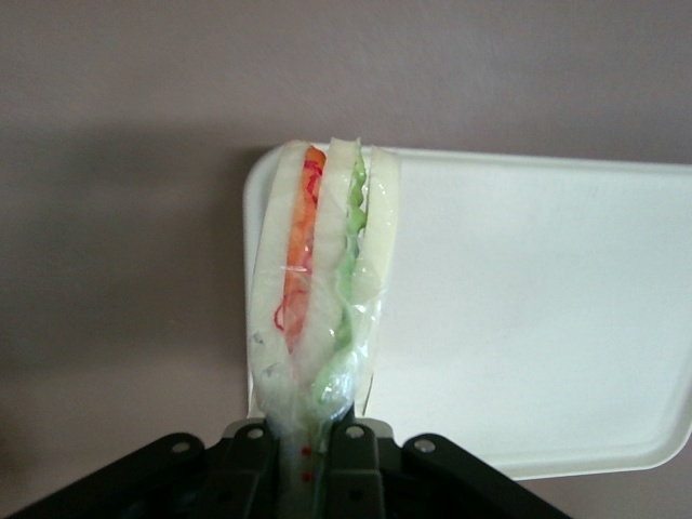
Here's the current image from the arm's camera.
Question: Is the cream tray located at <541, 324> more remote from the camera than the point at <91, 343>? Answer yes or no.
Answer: yes

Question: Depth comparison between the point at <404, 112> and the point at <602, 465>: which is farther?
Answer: the point at <602, 465>

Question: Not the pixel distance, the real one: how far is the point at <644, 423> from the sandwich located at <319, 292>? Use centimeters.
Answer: approximately 39.9cm

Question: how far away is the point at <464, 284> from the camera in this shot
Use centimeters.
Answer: approximately 30.1cm

